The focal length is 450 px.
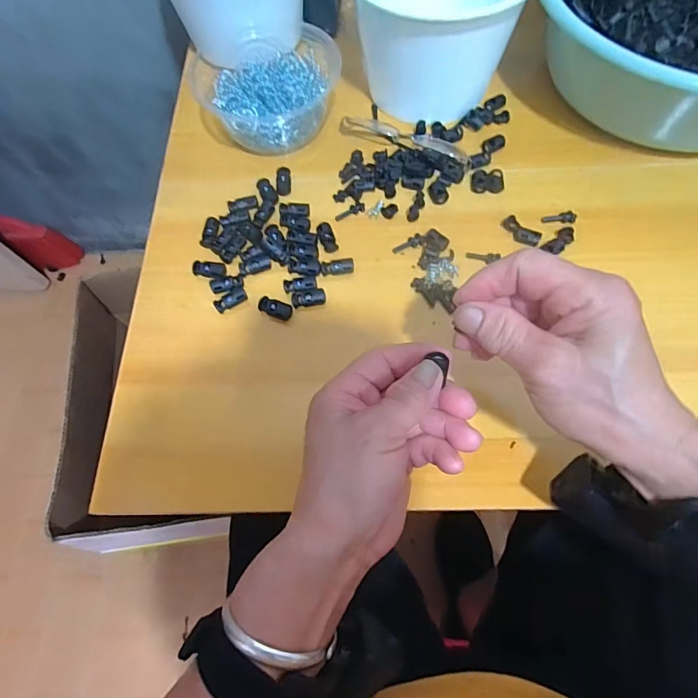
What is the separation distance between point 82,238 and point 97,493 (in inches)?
36.56

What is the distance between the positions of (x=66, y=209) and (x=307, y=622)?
1070 mm

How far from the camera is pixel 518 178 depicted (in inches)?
16.12

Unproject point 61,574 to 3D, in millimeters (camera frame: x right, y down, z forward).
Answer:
(-493, 387, 766)

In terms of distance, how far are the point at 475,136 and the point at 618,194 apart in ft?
0.46

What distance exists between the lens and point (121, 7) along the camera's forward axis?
62.5 centimetres

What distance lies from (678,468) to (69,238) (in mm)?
1203

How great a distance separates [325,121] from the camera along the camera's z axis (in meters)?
0.45

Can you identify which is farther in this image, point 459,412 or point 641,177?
point 641,177

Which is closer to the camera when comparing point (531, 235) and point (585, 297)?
point (585, 297)

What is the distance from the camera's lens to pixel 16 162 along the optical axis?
86.8cm

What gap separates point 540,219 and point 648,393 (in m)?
0.24

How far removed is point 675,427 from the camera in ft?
0.64

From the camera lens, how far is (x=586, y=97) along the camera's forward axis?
1.416ft

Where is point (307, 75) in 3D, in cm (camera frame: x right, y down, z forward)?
(-4.1, -26.7, 43.4)

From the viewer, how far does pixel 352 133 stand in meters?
0.44

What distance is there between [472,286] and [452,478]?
0.481 ft

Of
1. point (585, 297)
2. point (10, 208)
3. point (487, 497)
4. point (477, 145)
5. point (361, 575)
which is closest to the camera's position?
point (585, 297)

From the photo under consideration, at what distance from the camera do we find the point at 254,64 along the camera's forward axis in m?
0.45

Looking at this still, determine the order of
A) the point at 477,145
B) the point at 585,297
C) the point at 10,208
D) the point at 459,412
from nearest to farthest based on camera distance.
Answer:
the point at 585,297 → the point at 459,412 → the point at 477,145 → the point at 10,208

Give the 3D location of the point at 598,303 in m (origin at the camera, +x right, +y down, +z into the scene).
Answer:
(0.110, -0.020, 0.196)

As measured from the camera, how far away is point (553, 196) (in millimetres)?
401

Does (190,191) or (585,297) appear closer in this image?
(585,297)
